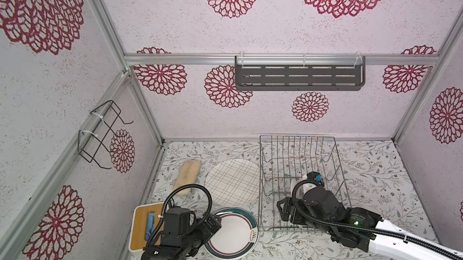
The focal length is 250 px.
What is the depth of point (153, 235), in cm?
60.7
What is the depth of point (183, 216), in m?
0.625
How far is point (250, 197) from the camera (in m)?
1.029
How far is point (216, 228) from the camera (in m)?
0.730
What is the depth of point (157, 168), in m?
1.151
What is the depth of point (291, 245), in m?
0.905
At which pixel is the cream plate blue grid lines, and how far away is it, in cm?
(231, 182), 107.3 cm
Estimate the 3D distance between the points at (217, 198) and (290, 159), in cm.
37.1
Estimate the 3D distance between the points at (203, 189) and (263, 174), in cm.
46.1
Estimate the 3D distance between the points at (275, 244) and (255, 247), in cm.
7.7
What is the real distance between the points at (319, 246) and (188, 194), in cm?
54.4
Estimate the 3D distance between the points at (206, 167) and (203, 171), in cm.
2.7
